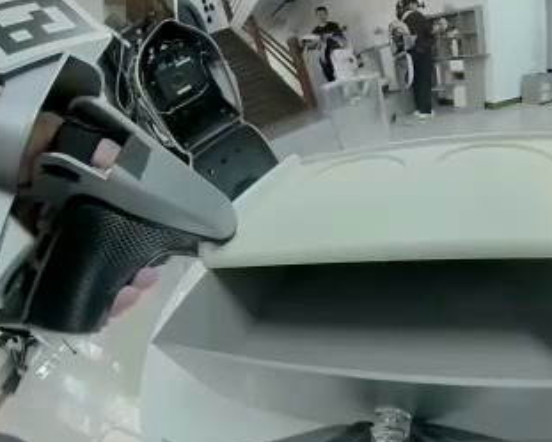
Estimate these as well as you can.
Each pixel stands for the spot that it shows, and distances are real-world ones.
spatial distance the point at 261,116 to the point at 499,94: 386.3 cm
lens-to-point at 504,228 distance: 8.3 cm
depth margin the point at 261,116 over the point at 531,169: 500.1 cm
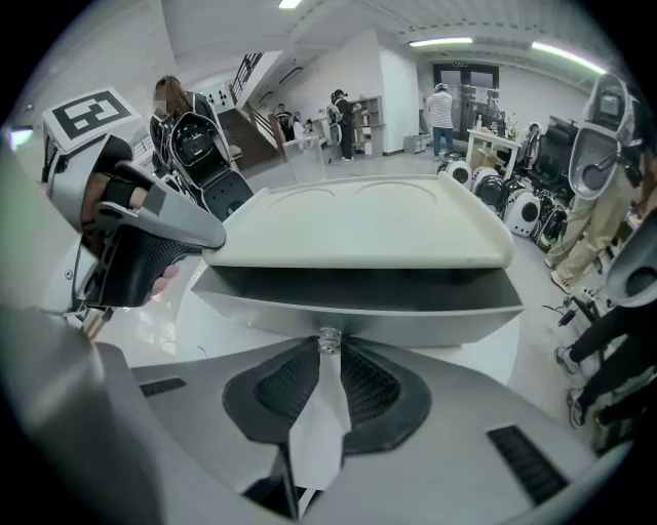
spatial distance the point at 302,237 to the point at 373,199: 7.9 cm
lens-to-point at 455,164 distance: 131.2 cm
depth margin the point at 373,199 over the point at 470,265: 6.5 cm
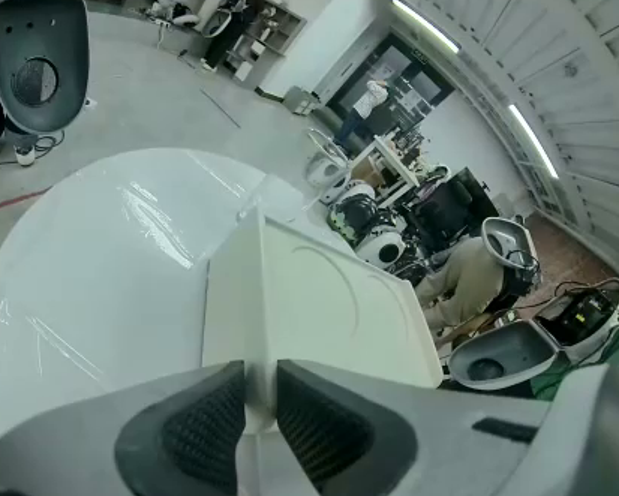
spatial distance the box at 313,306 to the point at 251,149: 212.7 cm
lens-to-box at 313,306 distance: 15.4 cm
